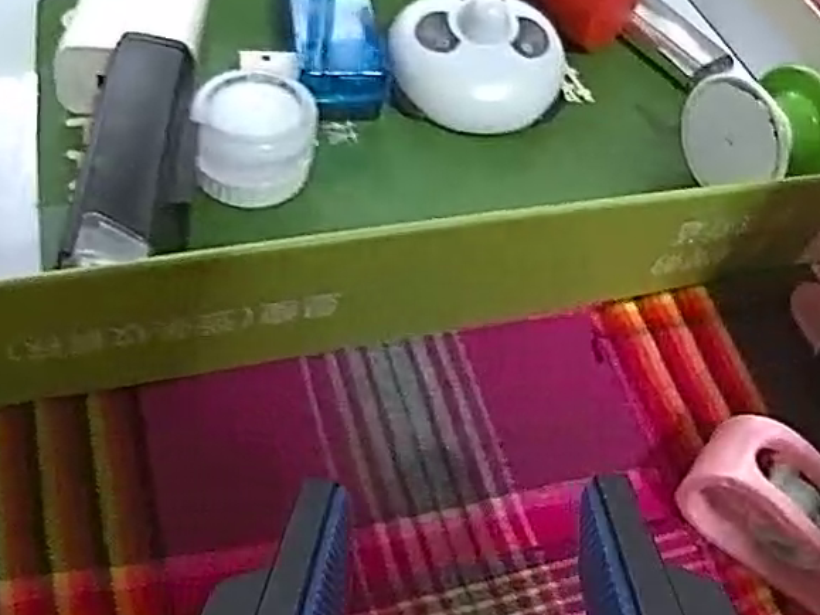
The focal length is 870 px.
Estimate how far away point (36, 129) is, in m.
0.187
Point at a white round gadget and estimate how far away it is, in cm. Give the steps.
Location: (479, 64)
Edges: (391, 63), (565, 63)
Span in the image = 565 − 391 = 174 px
Real span ≈ 4.4 cm
Depth = focal length × real span ÷ span in the image = 870 × 4.4 ÷ 174 = 22.0 cm
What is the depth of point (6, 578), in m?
0.127
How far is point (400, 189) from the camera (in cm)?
19.9
